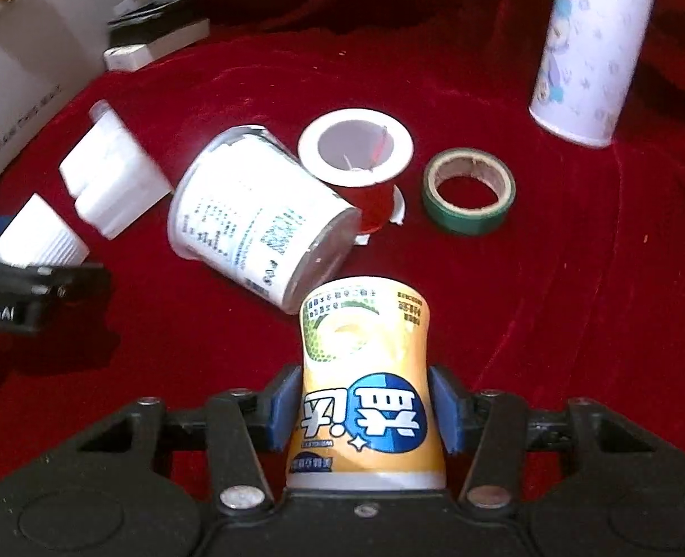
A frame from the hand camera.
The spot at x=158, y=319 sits 8.0 inches from the camera.
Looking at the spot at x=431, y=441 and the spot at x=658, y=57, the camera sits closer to the spot at x=431, y=441.
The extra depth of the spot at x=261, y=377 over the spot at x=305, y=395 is 2.6 inches.
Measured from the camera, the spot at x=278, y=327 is 7.7 inches away.
